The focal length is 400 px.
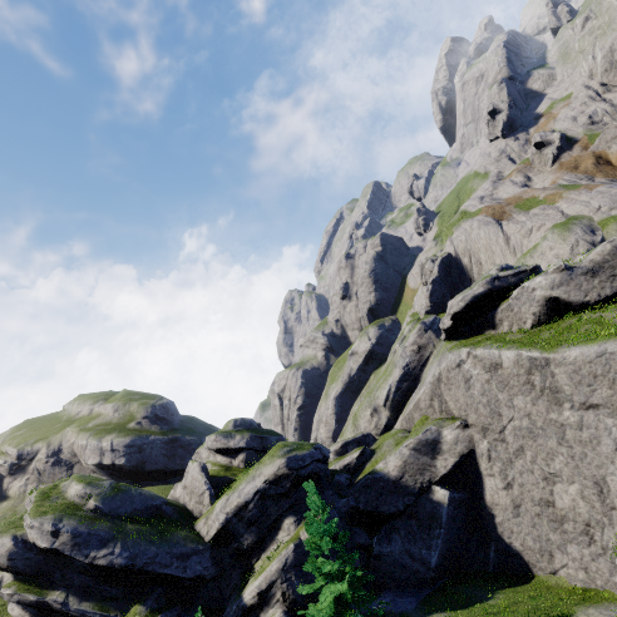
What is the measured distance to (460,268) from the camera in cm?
6196

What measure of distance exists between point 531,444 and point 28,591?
3917cm

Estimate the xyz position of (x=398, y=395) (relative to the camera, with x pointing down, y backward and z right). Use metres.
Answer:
(10.59, -47.61, 10.60)

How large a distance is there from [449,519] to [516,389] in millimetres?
12393

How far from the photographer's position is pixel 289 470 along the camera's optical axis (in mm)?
30241

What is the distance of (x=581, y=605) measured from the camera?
24.6 metres

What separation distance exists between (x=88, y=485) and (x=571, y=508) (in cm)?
3671

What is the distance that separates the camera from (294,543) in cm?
2794

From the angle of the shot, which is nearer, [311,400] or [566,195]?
[566,195]

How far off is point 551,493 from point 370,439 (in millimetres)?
17107

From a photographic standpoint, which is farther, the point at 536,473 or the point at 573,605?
the point at 536,473

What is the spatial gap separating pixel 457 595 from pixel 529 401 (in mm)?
15380

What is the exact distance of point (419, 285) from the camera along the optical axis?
244 feet

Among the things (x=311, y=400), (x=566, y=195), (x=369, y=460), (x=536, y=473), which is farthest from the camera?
(x=311, y=400)

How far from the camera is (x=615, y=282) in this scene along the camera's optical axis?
107ft

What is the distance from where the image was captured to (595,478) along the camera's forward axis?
25.0 meters

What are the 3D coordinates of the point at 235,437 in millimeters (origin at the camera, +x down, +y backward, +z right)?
(13618, -40905, -7736)

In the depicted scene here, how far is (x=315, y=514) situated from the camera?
980 inches

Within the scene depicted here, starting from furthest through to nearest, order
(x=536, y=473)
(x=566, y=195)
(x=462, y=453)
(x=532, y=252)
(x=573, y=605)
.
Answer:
(x=566, y=195)
(x=532, y=252)
(x=462, y=453)
(x=536, y=473)
(x=573, y=605)

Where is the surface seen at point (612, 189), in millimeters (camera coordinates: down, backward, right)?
(-14053, -51247, 36736)

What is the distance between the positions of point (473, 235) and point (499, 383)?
36249mm

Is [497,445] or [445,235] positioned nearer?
[497,445]

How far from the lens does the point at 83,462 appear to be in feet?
177
